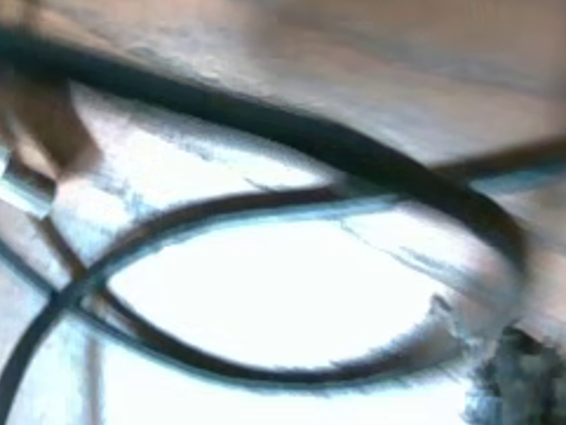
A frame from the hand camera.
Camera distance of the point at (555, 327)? 6 in.
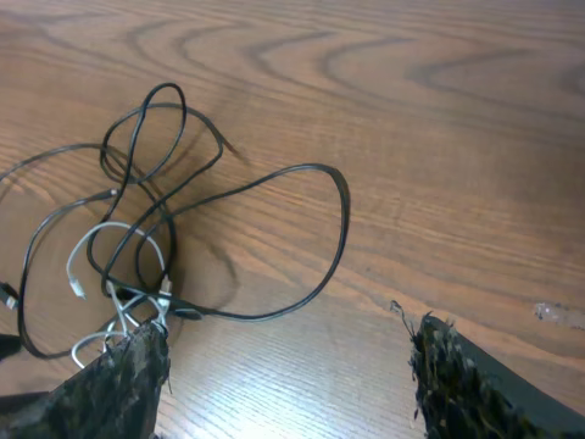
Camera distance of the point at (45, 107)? 22 in.
